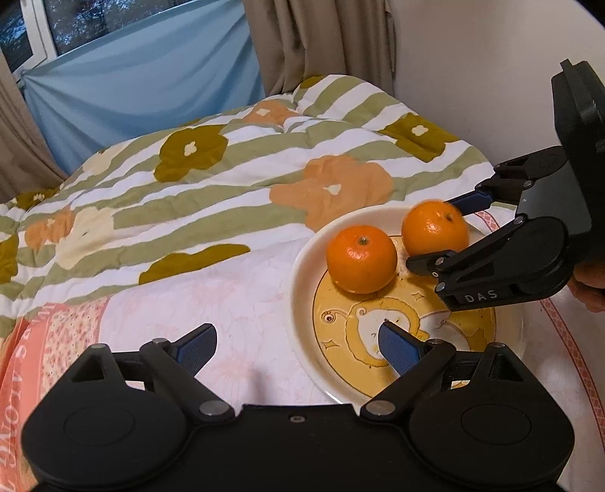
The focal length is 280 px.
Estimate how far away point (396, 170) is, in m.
0.625
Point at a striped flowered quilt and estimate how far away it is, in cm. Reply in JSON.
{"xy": [194, 195], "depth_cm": 66.5}
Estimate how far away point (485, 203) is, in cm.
18.9
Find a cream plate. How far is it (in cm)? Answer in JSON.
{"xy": [332, 327], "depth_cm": 22.1}
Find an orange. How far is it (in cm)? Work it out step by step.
Location: (362, 255)
Opposite edges: (326, 259), (397, 259)
Apparent size = 397 - 326 = 71 px
True size ~ 5.8 cm
Depth = focal length * true size / apparent size = 280 * 5.8 / 71 = 22.9 cm
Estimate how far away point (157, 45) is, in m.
0.862
